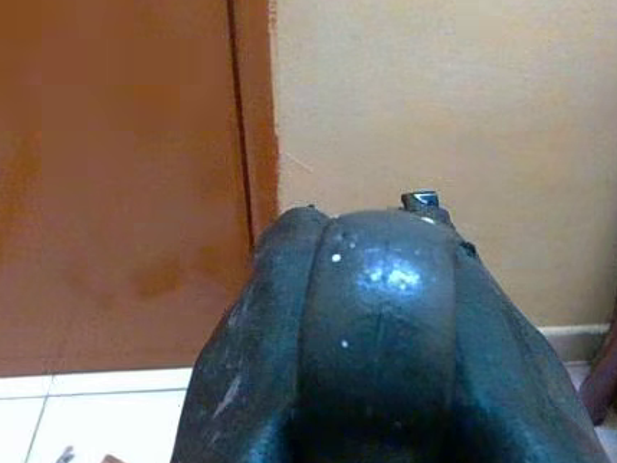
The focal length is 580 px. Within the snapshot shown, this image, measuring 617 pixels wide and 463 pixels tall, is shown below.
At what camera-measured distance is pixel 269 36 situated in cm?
57.6

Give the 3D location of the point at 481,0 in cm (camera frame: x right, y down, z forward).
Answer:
(17.0, -22.7, 55.4)

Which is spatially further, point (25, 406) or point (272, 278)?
point (25, 406)

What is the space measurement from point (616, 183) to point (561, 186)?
0.07 m

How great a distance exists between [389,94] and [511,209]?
240 mm

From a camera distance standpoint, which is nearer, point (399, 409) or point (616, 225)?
point (399, 409)

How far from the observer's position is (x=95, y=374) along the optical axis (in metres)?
0.93

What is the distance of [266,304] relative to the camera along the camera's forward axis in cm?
6.6

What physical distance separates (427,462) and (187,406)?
2.6cm

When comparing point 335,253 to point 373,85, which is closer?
point 335,253

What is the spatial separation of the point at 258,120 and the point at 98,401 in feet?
1.78

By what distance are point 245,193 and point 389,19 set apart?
0.27m

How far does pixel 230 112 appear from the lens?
2.085 ft

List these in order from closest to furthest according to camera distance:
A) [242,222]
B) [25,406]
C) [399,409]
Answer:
1. [399,409]
2. [242,222]
3. [25,406]

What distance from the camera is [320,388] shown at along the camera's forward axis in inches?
2.32

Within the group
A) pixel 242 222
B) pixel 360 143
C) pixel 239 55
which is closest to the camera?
pixel 239 55

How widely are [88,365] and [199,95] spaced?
51.6 centimetres

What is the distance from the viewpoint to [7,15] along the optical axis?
22.12 inches

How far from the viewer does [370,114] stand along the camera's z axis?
639 millimetres

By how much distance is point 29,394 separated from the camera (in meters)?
0.92

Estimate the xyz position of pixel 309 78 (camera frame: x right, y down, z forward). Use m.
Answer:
(0.001, -0.163, 0.608)

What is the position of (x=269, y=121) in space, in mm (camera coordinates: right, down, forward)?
(-43, -122, 639)

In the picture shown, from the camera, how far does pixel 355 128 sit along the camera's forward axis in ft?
2.14
